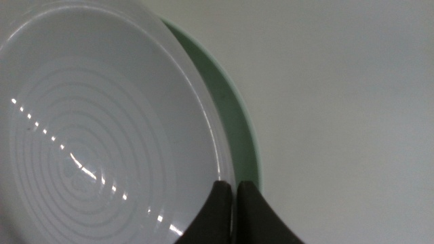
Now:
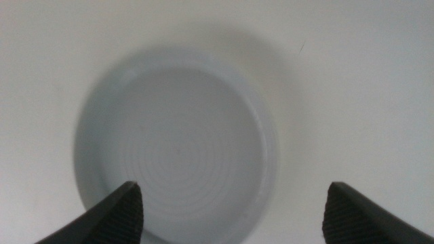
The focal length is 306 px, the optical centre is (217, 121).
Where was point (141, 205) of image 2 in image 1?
on the gripper
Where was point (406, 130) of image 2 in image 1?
out of view
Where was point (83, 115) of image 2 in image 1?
out of view
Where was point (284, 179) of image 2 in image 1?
[280, 177]
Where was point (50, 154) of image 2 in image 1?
out of view
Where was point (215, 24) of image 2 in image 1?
out of view
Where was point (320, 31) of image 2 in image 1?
out of view
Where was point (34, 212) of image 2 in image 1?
out of view
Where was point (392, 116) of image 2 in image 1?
out of view
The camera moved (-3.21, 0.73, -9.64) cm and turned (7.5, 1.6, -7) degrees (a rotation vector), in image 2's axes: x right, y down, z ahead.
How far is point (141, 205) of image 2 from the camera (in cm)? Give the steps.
Match in image 1: it moves with the camera, so can't triangulate
Depth by eye ~ 11.8 cm
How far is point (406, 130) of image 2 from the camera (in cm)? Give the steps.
Match in image 1: out of view, so can't triangulate
Depth by eye ~ 23.6 cm
